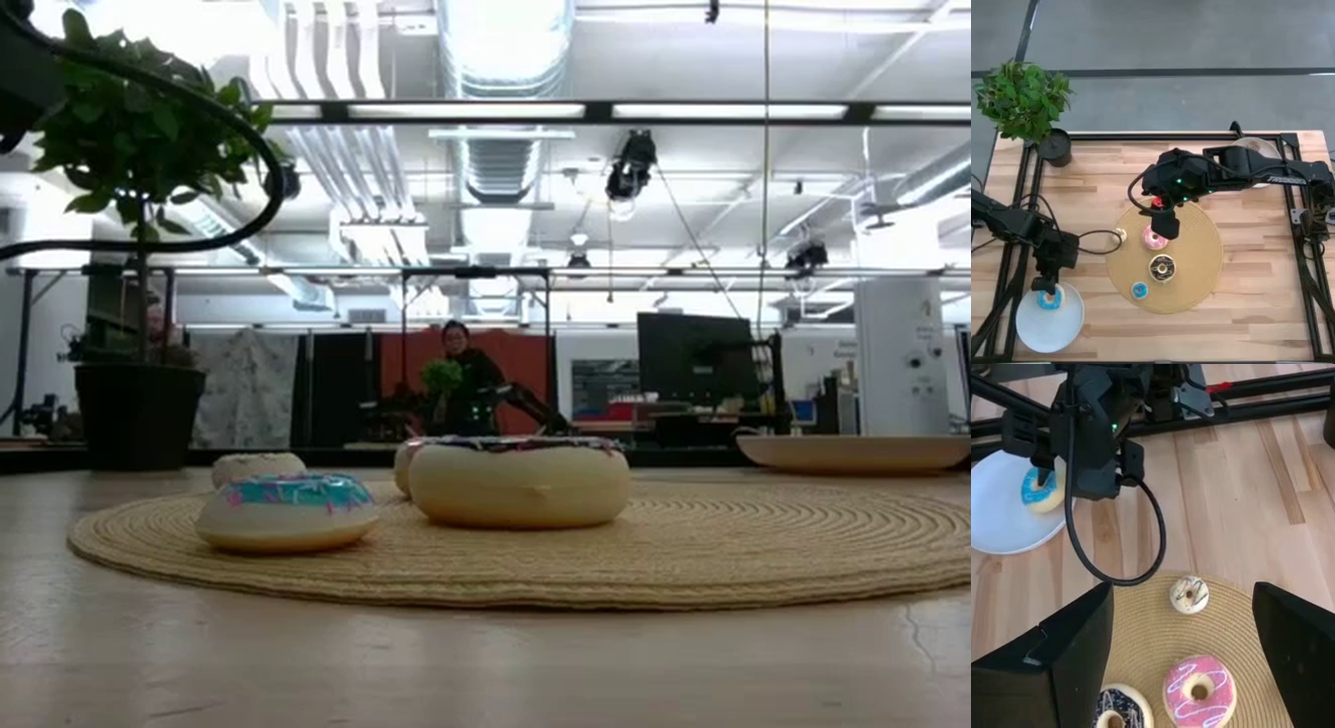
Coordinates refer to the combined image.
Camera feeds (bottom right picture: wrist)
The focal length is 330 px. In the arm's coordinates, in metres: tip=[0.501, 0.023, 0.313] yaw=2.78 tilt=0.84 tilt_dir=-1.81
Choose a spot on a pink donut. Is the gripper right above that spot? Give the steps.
Pink donut: pixel (1199, 690)
Spot straight below the gripper: (1205, 679)
Gap right in the image ≈ -0.008 m
Gap up in the image ≈ -0.010 m
Image right, in the arm's axes = (cos(yaw), sin(yaw)) = (cos(2.78), sin(2.78)) = (-0.935, 0.354)
Image up, in the arm's axes = (-sin(yaw), cos(yaw)) = (-0.354, -0.935)
Move = gap right * image right + gap up * image up = -0.008 * (-0.935, 0.354) + (-0.010) * (-0.354, -0.935) = (0.011, 0.007) m
Target = tip + move = (0.501, 0.023) + (0.011, 0.007) = (0.512, 0.030) m
Length of the move = sqrt(0.011^2 + 0.007^2) = 0.013 m
Lined up (within 0.02 m)? 0.013 < 0.02, so yes
